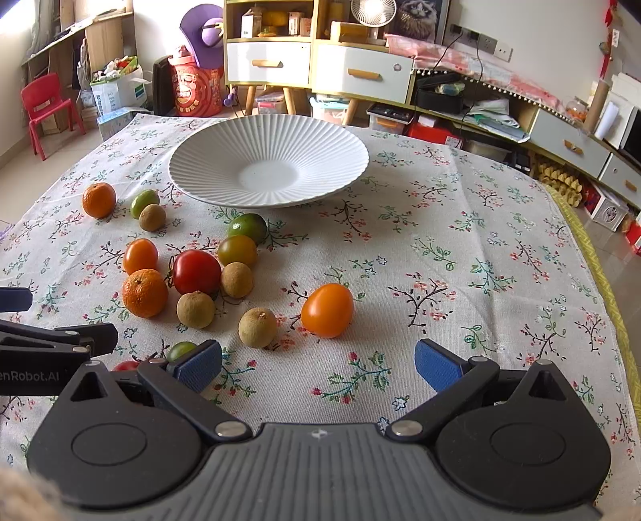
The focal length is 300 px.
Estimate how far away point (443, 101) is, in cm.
91.9
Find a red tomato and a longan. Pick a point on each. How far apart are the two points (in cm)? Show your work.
Red tomato: pixel (196, 271), depth ≈ 19.7 cm
Longan: pixel (257, 326), depth ≈ 18.0 cm
Offset across the image ≈ 5.9 cm
Depth offset = 19.7 − 18.0 = 1.7 cm
Total distance = √(offset across the image² + depth offset²) = √(5.9² + 1.7²) = 6.1 cm
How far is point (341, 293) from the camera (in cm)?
18.7
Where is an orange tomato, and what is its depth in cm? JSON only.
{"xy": [140, 256], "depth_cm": 20.9}
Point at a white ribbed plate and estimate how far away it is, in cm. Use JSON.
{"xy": [268, 160], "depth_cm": 33.3}
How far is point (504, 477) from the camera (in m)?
0.036
